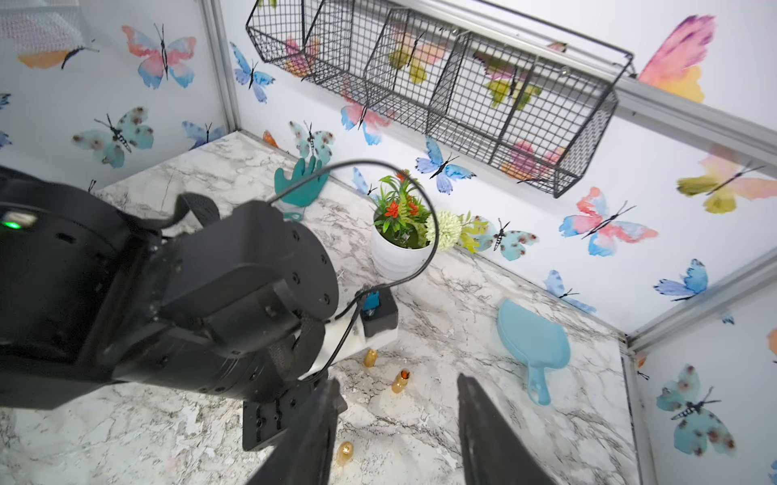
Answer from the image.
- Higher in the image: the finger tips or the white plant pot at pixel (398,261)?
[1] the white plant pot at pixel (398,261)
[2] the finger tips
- [1]
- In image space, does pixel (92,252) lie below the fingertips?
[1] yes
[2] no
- [2]
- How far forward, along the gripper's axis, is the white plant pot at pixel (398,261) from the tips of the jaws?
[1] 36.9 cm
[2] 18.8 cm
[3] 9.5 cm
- [1]
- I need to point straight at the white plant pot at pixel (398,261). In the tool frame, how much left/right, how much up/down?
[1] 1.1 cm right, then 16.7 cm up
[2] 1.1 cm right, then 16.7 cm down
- [2]
